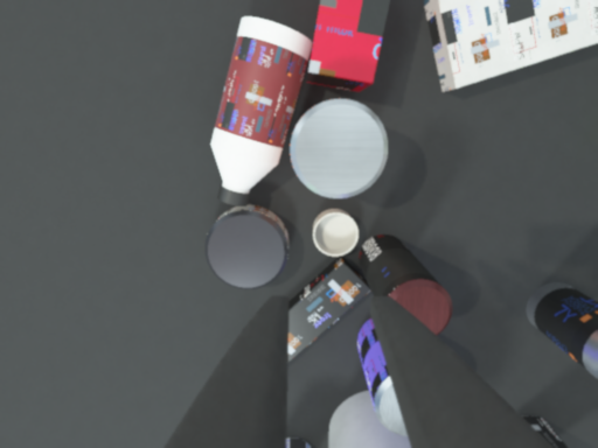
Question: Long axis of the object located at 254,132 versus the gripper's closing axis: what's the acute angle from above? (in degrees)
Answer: roughly 74°

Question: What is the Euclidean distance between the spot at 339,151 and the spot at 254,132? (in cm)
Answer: roughly 8.3 centimeters

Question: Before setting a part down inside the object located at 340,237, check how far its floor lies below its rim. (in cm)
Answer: roughly 1.8 centimeters

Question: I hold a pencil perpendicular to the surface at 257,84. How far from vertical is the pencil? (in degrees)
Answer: roughly 2°

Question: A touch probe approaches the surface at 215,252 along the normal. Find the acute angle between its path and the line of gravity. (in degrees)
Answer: roughly 0°

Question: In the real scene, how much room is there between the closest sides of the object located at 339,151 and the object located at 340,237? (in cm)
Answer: roughly 3.1 centimeters

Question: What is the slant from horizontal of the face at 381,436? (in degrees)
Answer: roughly 87°

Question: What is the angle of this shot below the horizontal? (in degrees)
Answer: roughly 76°

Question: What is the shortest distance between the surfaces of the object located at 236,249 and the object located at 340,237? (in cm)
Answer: roughly 2.7 centimeters

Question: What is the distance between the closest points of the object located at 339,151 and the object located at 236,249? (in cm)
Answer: roughly 5.5 centimeters

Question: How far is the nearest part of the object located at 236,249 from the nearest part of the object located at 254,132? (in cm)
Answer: roughly 0.5 centimeters

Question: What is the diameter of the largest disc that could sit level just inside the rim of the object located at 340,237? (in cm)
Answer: roughly 4.3 centimeters

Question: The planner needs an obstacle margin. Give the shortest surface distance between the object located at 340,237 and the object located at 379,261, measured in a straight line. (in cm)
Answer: roughly 1.2 centimeters

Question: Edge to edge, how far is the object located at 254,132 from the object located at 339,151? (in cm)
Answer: roughly 0.6 centimeters

